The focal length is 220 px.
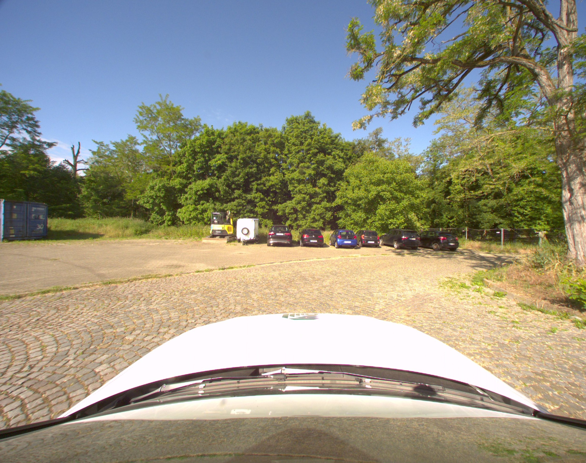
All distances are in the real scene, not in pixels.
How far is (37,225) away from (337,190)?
30109 mm

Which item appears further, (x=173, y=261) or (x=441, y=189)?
(x=441, y=189)

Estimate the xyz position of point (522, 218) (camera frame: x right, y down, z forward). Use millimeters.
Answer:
(19938, -1059, 19369)

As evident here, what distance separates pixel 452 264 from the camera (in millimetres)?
10540

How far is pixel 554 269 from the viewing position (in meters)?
5.17

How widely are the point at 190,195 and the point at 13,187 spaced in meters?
17.1

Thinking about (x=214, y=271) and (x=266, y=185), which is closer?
(x=214, y=271)

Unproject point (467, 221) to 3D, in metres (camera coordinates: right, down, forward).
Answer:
(28.68, -1.42, 36.90)

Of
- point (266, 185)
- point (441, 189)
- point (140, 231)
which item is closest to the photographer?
point (140, 231)

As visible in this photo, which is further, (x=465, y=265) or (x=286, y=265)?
(x=465, y=265)

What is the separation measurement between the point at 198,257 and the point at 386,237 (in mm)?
16353

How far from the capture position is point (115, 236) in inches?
732

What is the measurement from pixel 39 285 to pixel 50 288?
67 cm

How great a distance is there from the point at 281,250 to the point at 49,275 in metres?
9.92

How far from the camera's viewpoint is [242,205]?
27303 millimetres

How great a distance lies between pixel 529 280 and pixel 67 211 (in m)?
39.5

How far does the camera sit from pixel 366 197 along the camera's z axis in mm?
24863

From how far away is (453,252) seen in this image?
657 inches

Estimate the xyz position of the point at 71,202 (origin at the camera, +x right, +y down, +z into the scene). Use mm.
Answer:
(-28884, -3513, 28048)

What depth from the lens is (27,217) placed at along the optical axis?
1464 cm

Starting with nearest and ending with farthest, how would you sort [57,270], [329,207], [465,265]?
[57,270]
[465,265]
[329,207]

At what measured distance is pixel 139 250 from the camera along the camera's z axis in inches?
463

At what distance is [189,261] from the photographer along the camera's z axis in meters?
9.06
